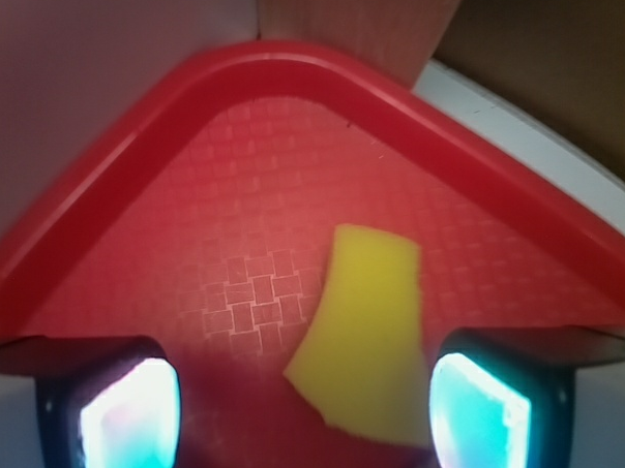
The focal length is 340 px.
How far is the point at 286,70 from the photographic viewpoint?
0.136 metres

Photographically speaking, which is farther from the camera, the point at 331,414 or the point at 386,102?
the point at 386,102

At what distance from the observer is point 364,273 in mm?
98

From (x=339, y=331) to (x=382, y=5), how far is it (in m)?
0.107

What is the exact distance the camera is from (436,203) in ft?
0.444

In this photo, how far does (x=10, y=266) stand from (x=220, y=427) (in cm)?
8.6

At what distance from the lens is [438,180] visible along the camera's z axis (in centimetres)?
13.8

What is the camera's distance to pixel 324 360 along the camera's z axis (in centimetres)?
9.0

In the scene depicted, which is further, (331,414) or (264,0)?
(264,0)

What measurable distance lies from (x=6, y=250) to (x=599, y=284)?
216mm

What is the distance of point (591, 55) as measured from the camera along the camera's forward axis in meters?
0.126

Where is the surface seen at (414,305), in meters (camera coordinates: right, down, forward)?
(0.029, 0.020, 0.097)

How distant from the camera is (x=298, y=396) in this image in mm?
110

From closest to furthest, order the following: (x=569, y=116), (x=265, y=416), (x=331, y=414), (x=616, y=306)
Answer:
(x=331, y=414) < (x=265, y=416) < (x=616, y=306) < (x=569, y=116)

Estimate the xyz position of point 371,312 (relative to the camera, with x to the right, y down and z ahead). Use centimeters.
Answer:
(1.6, 2.2, 9.5)

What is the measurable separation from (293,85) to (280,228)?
0.061 m

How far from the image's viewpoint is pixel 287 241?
12.5 centimetres

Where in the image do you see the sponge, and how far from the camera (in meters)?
(364,331), 0.093 meters
